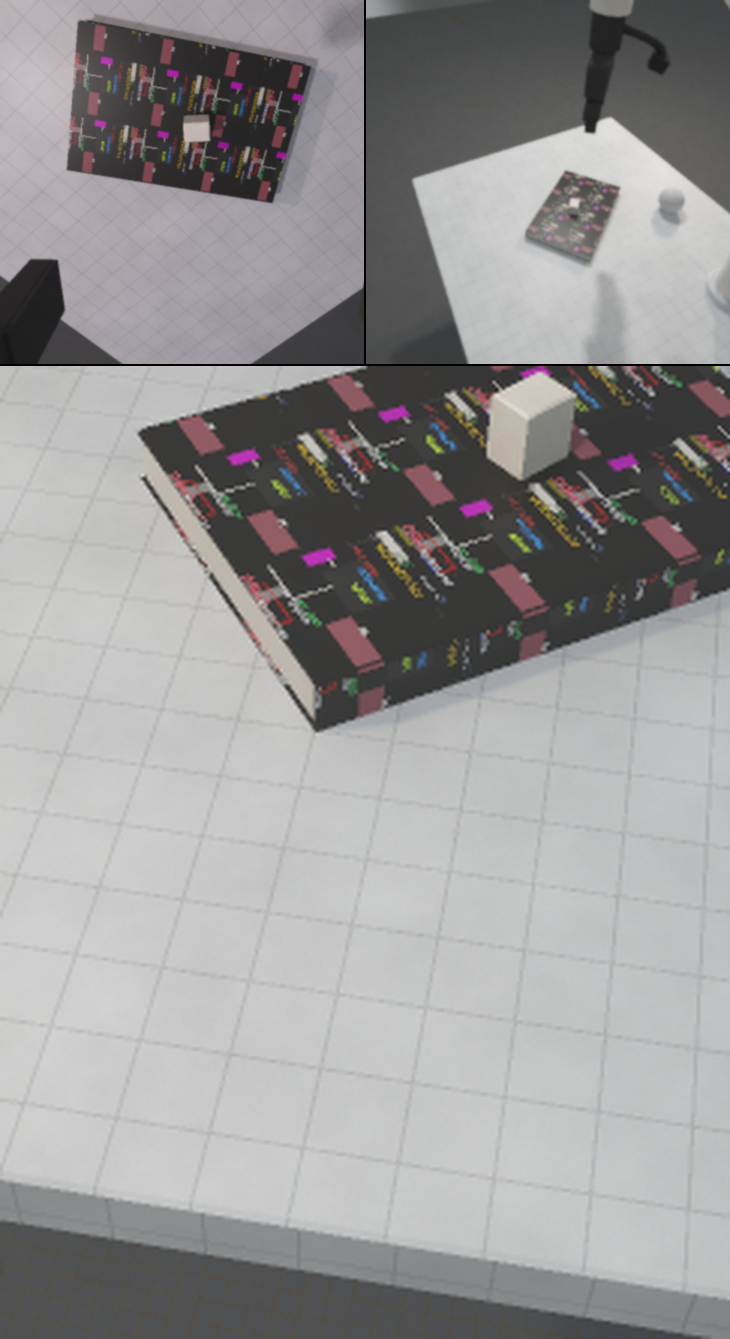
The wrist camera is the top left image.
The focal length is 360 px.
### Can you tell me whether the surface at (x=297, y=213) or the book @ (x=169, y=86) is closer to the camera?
the book @ (x=169, y=86)

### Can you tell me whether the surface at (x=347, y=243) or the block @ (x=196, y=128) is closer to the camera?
the block @ (x=196, y=128)

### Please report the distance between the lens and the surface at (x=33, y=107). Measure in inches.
around 17 inches

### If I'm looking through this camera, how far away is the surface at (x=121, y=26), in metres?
around 0.38 metres

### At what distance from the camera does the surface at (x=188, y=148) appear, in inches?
around 16 inches

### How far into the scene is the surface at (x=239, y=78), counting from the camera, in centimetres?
around 38 centimetres

